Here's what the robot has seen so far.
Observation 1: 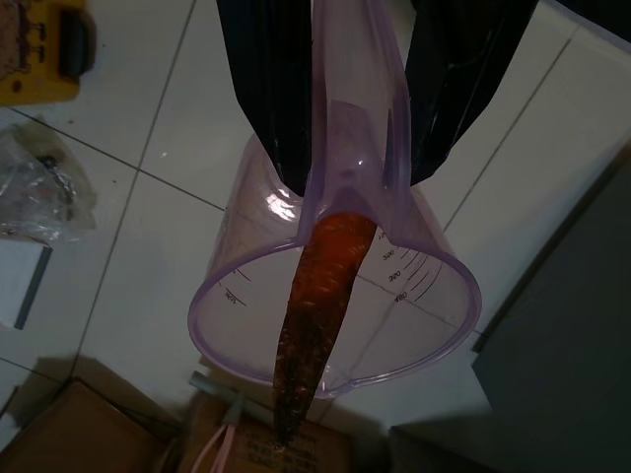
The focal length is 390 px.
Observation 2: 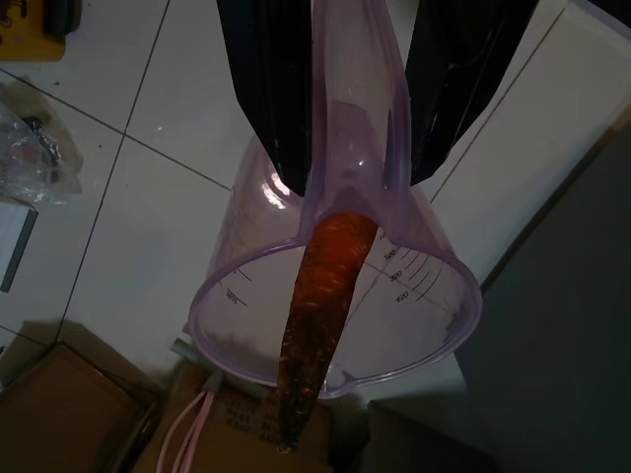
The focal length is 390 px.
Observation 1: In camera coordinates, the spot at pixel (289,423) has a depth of 11 centimetres.
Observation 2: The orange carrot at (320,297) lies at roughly 9 centimetres from the camera.
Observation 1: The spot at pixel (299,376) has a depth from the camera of 11 centimetres.
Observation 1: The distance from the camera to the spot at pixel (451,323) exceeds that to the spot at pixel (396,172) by 8 centimetres.
